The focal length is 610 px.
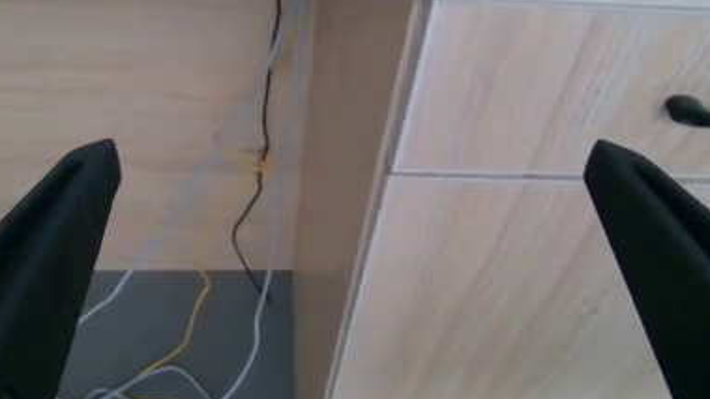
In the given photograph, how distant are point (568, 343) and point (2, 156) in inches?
36.09

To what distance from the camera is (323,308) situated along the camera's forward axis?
0.726 m

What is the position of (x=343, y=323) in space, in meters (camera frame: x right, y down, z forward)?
(-0.011, 0.114, 0.584)

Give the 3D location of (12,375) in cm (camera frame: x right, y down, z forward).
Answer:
(-4.7, 2.4, 8.4)

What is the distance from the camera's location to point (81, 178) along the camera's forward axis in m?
0.115

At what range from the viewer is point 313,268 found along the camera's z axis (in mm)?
855

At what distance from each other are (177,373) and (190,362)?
0.102ft

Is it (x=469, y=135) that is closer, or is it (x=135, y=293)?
(x=469, y=135)

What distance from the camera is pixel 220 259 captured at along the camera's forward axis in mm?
1281

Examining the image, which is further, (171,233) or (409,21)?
(171,233)

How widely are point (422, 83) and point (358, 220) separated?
165 mm

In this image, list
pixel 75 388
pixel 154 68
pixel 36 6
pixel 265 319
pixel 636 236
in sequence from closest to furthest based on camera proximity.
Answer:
pixel 636 236
pixel 36 6
pixel 154 68
pixel 75 388
pixel 265 319

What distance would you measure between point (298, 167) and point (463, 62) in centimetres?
75.1

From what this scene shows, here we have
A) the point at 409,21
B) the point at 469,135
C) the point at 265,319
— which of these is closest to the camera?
the point at 409,21

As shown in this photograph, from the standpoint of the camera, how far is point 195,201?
3.760ft

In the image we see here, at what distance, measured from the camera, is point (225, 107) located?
0.989 metres

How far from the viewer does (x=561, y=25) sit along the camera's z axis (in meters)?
0.355

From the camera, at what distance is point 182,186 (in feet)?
3.664

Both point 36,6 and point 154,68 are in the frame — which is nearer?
point 36,6

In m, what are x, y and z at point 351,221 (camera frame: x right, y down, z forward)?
(-0.004, 0.020, 0.544)

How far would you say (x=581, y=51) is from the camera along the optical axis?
1.214 ft

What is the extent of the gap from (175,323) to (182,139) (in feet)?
1.306

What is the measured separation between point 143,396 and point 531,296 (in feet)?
2.718
